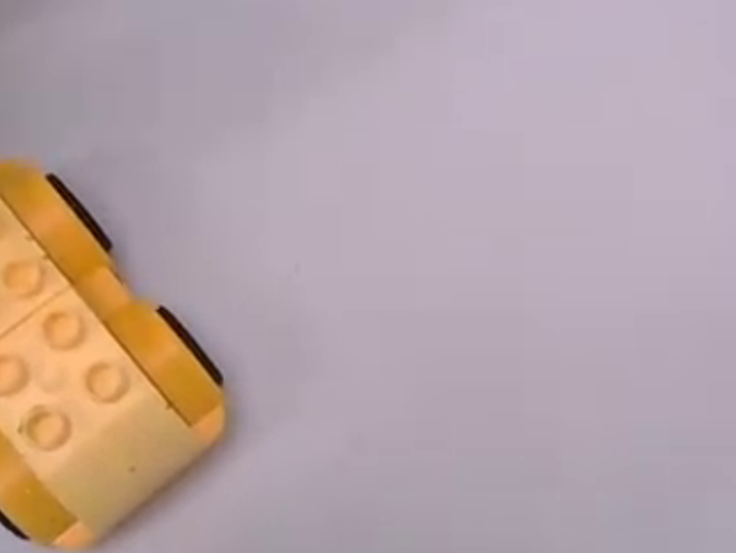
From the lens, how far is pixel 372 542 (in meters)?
0.24

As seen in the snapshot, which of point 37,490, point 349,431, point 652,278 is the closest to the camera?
point 37,490

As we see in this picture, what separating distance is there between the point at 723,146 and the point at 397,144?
108 mm

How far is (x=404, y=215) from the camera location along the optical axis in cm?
26.9

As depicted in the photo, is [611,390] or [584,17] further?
[584,17]

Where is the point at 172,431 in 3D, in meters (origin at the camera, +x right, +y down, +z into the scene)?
(-0.045, 0.036, 0.213)

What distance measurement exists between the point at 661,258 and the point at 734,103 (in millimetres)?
64

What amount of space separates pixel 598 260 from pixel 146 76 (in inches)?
5.84

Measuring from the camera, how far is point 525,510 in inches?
9.76

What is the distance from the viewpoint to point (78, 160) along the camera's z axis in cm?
26.4

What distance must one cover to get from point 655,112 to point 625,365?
3.37 inches

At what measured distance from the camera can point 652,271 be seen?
271mm

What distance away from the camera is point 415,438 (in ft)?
0.82

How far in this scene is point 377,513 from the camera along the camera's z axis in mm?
245

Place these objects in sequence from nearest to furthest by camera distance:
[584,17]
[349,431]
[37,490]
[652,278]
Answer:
1. [37,490]
2. [349,431]
3. [652,278]
4. [584,17]

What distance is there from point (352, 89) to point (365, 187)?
0.03m

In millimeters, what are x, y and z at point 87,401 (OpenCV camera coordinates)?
(-63, 28, 207)

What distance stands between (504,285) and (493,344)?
0.060 ft

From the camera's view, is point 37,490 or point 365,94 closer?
point 37,490

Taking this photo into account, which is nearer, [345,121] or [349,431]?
[349,431]

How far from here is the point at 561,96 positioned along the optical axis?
0.934 feet

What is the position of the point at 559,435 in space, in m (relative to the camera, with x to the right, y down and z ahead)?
(0.055, 0.045, 0.255)

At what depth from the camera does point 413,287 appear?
263 mm
